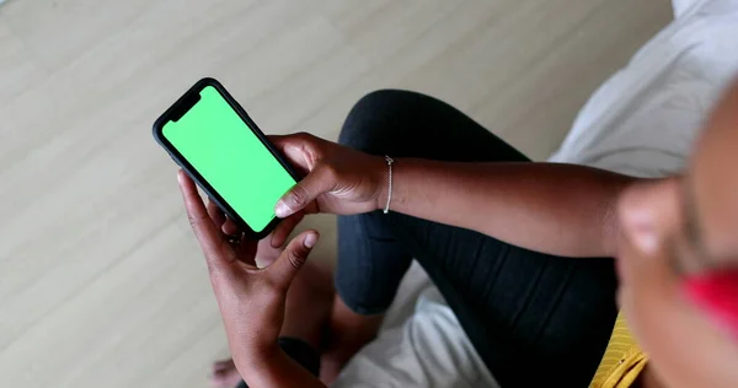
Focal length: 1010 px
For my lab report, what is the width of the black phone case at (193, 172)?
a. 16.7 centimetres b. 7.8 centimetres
b
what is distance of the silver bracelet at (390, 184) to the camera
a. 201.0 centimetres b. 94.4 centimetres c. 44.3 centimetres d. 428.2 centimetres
b
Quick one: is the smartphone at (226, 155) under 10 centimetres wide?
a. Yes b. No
a
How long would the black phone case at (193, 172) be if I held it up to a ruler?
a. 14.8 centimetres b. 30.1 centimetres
a
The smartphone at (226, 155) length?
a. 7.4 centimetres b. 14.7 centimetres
b
